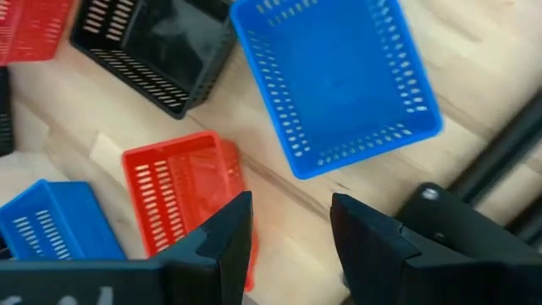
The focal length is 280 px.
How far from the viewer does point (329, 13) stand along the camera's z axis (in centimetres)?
25.4

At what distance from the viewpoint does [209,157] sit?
12.34 inches

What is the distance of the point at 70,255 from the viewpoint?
395 mm

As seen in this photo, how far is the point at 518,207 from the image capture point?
0.234 meters

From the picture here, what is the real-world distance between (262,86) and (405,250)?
0.603 ft

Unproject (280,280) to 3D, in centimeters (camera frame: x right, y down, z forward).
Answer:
(1.2, 14.2, 31.2)

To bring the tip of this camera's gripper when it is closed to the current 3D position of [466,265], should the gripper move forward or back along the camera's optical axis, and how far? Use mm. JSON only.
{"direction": "back", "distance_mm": 65}

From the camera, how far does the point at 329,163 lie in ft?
0.739

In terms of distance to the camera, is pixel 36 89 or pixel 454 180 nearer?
pixel 454 180

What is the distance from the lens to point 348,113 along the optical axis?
263 mm

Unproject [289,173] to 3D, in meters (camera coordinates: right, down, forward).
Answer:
(0.020, 0.019, 0.292)

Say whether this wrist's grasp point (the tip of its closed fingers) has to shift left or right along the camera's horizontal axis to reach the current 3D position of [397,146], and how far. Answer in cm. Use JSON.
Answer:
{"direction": "right", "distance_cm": 8.5}

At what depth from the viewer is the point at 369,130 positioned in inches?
10.20

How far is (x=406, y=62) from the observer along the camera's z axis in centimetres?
20.4

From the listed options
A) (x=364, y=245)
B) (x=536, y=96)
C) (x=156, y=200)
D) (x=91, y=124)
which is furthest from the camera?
(x=91, y=124)

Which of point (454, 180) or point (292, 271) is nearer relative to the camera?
point (454, 180)

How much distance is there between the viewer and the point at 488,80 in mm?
230

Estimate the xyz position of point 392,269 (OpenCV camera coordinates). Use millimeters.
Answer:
(29, 27, 64)

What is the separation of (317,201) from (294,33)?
0.170 metres

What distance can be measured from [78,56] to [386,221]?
41.8 cm

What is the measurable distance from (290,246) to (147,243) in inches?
5.97

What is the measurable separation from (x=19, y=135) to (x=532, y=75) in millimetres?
614

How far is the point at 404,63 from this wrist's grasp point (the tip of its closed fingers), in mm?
162

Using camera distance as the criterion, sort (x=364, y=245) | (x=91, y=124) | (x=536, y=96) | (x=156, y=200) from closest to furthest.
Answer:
(x=364, y=245) → (x=536, y=96) → (x=156, y=200) → (x=91, y=124)

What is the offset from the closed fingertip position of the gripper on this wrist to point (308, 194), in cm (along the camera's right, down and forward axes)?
(3.0, 2.3, 18.0)

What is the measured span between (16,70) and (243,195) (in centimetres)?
47.1

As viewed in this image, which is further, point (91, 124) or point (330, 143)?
point (91, 124)
